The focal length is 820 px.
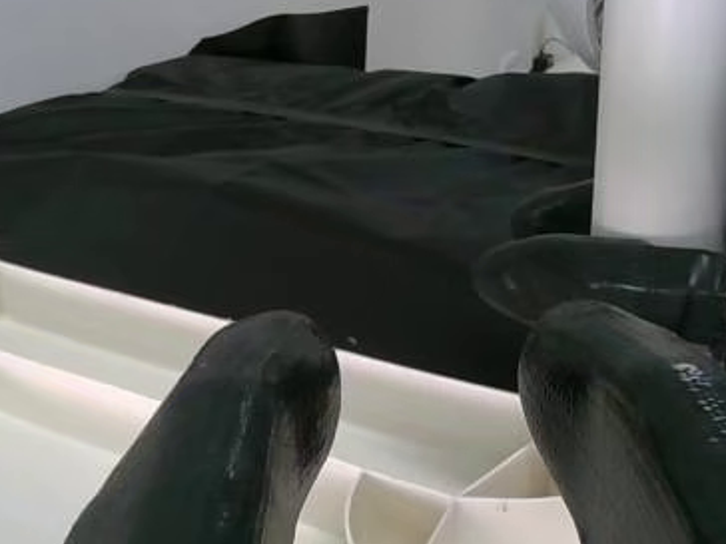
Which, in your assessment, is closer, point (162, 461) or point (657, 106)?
point (162, 461)

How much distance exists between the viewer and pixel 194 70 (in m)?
0.771

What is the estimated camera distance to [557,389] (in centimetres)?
8.7

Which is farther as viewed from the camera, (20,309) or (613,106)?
(20,309)

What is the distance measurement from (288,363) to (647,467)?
3.4 centimetres

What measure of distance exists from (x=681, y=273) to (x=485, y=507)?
8.8 centimetres

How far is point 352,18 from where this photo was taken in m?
0.883

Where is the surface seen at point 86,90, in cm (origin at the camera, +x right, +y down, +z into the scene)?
(-24.1, -15.8, 70.6)

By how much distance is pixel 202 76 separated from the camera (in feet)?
2.512

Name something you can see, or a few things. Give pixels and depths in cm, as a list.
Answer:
- held leg (679, 10): 21.5 cm

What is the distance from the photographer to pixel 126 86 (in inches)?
29.30

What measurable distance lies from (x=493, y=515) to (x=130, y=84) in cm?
61.9

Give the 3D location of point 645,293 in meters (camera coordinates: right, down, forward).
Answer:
(0.073, 0.006, 0.210)

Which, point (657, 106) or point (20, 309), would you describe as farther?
point (20, 309)

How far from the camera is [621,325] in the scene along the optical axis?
8.4cm

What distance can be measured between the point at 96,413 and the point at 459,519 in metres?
0.158

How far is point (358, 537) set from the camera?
261 millimetres

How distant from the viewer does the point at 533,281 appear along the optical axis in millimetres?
230
